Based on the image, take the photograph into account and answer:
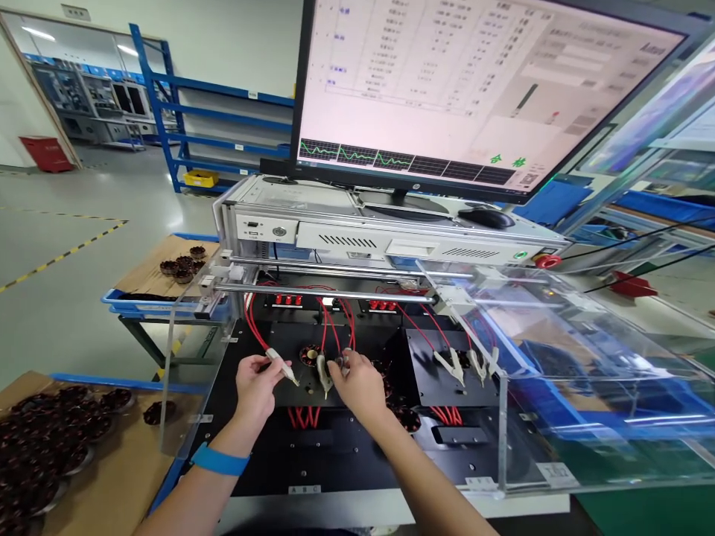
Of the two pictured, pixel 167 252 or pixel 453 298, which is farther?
pixel 167 252

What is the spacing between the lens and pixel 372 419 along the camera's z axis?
30.5cm

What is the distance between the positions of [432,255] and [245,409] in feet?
1.492

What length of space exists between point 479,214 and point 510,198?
0.300ft

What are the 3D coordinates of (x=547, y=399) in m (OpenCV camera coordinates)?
(0.397, 0.374, 0.563)

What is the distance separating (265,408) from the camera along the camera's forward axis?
0.311 metres

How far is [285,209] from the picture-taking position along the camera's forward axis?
1.273 feet

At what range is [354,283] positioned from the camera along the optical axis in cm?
89.7

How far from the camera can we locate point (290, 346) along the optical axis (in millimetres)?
452

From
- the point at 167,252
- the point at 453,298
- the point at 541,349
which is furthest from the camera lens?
the point at 167,252

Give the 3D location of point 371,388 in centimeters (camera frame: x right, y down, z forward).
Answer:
(1.9, 23.1, 33.8)

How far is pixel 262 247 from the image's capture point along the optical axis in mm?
734

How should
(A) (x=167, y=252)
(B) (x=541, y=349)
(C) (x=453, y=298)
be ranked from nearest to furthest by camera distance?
(C) (x=453, y=298)
(B) (x=541, y=349)
(A) (x=167, y=252)

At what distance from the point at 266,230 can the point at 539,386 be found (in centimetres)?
72.2

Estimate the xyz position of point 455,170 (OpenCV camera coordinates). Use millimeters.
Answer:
(179, -245, 488)

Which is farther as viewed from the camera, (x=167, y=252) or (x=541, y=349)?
(x=167, y=252)

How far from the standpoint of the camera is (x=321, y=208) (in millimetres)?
424

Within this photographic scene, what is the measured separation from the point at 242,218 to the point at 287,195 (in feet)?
0.418

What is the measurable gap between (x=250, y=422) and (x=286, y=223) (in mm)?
389

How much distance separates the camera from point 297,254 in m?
0.989

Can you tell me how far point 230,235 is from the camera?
0.390 m

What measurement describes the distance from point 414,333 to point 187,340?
1.284m
